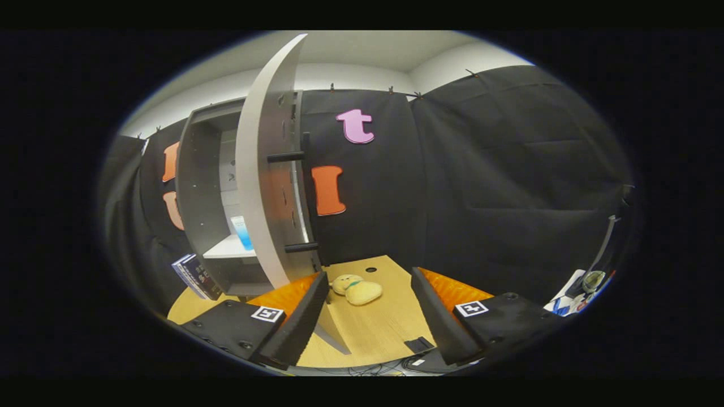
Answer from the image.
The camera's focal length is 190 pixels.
estimated depth of the point at (233, 288): 53.7 centimeters
lens-to-lone grey cabinet near (208, 192) distance: 52.4 centimeters
the point at (218, 219) camera depth: 58.2 centimeters
